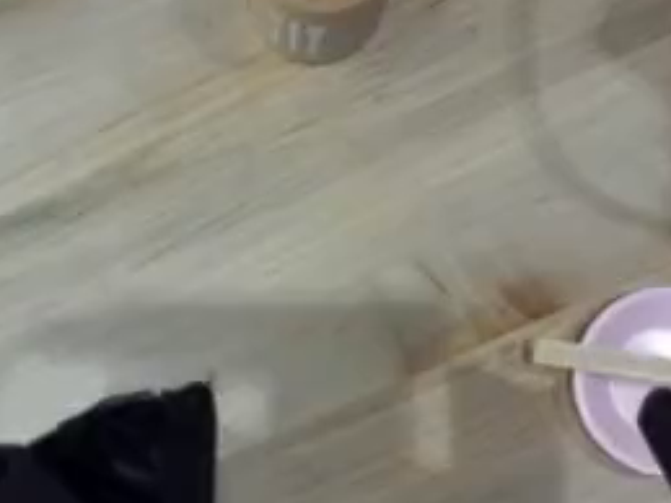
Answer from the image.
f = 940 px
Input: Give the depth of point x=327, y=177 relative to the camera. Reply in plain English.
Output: Point x=327, y=177 lies at roughly 0.424 meters from the camera.
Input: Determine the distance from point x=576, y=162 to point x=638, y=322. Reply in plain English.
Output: The distance of point x=576, y=162 from point x=638, y=322 is about 0.075 meters.
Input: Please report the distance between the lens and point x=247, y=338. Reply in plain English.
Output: From where the picture was taken, point x=247, y=338 is about 0.409 meters away.
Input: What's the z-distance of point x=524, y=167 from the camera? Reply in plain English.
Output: The image puts point x=524, y=167 at a depth of 0.432 meters.
